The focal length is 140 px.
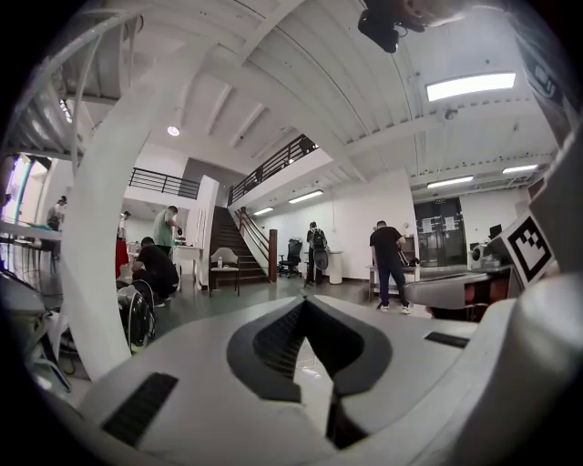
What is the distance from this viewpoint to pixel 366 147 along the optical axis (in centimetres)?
178.1

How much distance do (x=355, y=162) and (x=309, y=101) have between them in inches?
55.32

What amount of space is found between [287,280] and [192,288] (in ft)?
6.316

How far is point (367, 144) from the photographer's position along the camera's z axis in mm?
1752

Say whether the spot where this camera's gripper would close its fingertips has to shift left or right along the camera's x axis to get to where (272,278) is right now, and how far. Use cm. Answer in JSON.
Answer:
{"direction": "left", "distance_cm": 59.0}

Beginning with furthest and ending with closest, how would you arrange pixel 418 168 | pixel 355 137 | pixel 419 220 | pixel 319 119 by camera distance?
pixel 419 220
pixel 418 168
pixel 355 137
pixel 319 119

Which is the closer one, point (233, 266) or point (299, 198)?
point (233, 266)

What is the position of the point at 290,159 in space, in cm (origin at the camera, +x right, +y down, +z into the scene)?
(-24.5, -171.3, 317.8)

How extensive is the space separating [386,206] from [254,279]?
3.116m

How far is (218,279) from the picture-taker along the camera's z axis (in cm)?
210.5

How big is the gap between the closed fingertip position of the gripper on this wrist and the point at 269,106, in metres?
1.746

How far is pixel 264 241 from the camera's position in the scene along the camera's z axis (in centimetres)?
335.6

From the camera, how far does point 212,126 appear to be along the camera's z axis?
416.7cm

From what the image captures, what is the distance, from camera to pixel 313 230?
2.847 metres

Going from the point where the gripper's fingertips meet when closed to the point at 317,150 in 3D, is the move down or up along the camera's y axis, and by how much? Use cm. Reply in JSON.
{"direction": "up", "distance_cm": 151.2}

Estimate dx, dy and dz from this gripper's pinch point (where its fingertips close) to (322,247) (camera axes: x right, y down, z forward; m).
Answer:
(0.449, 0.312, 2.592)

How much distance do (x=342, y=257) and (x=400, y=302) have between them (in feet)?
4.953

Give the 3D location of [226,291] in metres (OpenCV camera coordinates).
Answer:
(-1.188, 1.017, 1.947)

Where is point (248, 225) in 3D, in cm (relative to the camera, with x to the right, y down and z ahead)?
(-153.2, -10.7, 391.3)

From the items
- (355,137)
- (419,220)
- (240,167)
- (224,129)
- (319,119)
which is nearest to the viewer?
(319,119)

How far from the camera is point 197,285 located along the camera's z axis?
1935 mm

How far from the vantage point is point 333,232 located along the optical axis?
3.287m

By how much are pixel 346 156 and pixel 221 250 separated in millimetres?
2571

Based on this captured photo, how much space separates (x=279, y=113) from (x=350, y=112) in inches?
35.81

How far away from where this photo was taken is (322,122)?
1.567 m

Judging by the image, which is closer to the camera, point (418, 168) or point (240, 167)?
point (418, 168)
